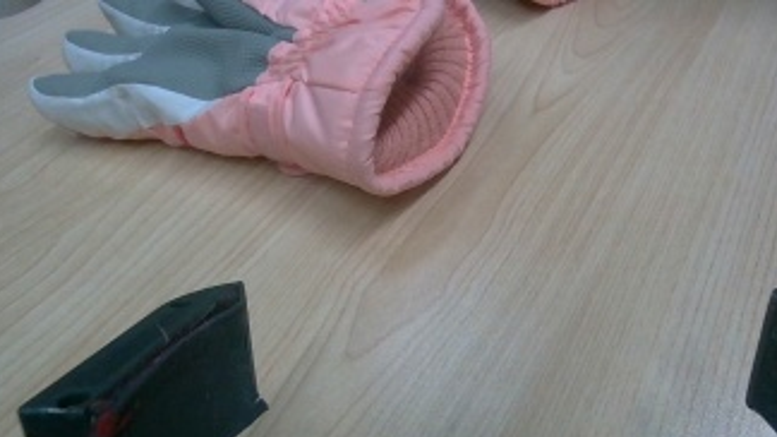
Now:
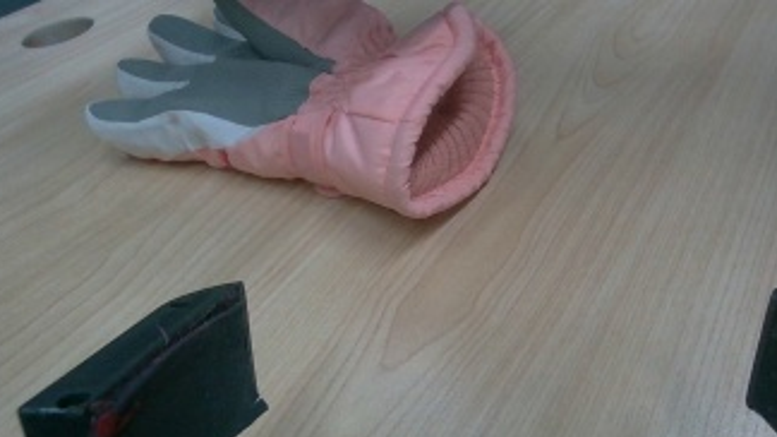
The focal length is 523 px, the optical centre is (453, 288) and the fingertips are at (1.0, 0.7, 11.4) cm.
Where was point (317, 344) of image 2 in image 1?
[278, 332]
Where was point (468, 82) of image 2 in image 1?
[438, 51]
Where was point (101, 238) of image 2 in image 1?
[48, 223]
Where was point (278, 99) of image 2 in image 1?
[235, 70]
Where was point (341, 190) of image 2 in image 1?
[305, 168]
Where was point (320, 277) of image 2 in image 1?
[282, 260]
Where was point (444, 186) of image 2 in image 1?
[414, 161]
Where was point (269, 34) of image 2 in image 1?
[226, 2]
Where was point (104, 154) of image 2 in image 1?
[52, 134]
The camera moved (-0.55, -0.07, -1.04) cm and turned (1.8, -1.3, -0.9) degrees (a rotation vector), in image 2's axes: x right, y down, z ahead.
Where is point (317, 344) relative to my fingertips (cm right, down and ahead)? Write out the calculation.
Same point in image 1: (278, 332)
Lens distortion: small
Without the rotation = (278, 332) rotated by (-1.8, 1.3, 0.9) degrees = (290, 346)
Parallax in x = 290 - 317 = -27 px
Pixels from centre = 290 - 453 = -163 px
Depth = (focal length * move right - pixels from centre * move ahead) / parallax = (523 * (-0.55) - (-163) * (-1.04)) / (-27) = (-287.65 - 169.52) / (-27) = -457.17 / (-27) = 16.9 cm
Right of the camera = (x - centre x) * depth / focal length = (317 - 453) * 16.9 / 523 = -4.4 cm
Down from the camera = (y - centre y) * depth / focal length = (344 - 288) * 16.9 / 523 = 1.8 cm
From the fingertips = (right, down, depth) - fingertips = (-4.4, 1.8, 16.9) - (1.0, 0.7, 11.4) = (-5.4, 1.1, 5.5) cm
Between the fingers? no
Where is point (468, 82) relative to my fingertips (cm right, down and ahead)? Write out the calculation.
Same point in image 1: (438, 51)
Lens distortion: small
Without the rotation = (438, 51) rotated by (-1.8, 1.3, 0.9) degrees = (454, 70)
Parallax in x = 454 - 468 = -14 px
Pixels from centre = 454 - 453 = 1 px
Depth = (focal length * move right - pixels from centre * move ahead) / parallax = (523 * (-0.55) - 1 * (-1.04)) / (-14) = (-287.65 - (-1.04)) / (-14) = -286.61 / (-14) = 20.5 cm
Right of the camera = (x - centre x) * depth / focal length = (468 - 453) * 20.5 / 523 = 0.6 cm
Down from the camera = (y - centre y) * depth / focal length = (82 - 288) * 20.5 / 523 = -8.1 cm
From the fingertips = (right, down, depth) - fingertips = (0.6, -8.1, 20.5) - (1.0, 0.7, 11.4) = (-0.4, -8.8, 9.1) cm
Between the fingers? no
